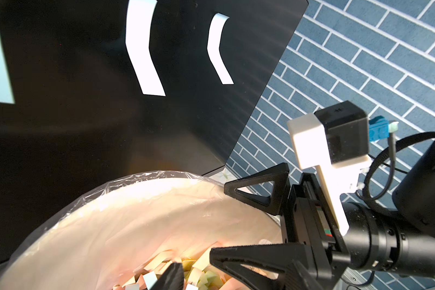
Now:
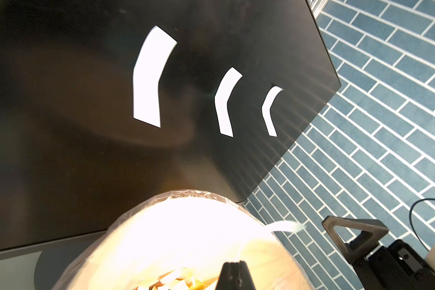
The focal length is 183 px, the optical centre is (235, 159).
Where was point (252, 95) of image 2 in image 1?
[187, 32]
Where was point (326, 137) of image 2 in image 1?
[303, 75]
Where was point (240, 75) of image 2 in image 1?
[155, 0]
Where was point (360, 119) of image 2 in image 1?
[337, 46]
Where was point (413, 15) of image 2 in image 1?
out of view
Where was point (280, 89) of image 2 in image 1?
[226, 17]
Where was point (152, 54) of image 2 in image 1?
out of view
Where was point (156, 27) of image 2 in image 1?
out of view
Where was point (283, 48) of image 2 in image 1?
out of view
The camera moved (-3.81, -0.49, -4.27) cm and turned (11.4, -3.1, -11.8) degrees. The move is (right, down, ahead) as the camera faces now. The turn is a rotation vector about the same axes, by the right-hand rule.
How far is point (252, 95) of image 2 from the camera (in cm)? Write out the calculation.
In image 1: (187, 32)
Lens distortion: small, but non-square pixels can throw off triangulation
Estimated depth ≈ 24.2 cm
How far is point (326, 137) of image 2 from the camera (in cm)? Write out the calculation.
In image 1: (303, 75)
Lens distortion: small, but non-square pixels can throw off triangulation
Estimated depth ≈ 63.1 cm
